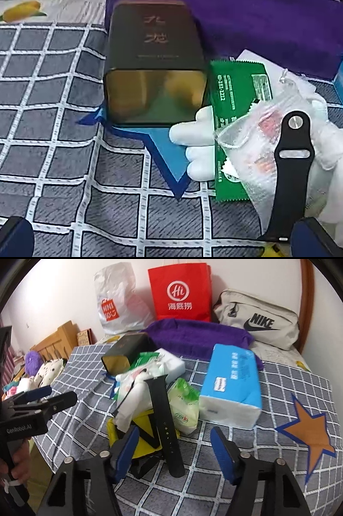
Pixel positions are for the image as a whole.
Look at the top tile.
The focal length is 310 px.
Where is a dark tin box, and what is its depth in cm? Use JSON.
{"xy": [154, 64], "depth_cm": 22.3}
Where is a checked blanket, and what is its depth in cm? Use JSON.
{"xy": [48, 134], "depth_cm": 24.8}
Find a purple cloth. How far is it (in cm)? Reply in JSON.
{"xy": [244, 8], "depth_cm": 43.1}
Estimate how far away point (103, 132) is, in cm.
24.9
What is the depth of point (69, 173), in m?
0.220
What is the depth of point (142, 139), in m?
0.255
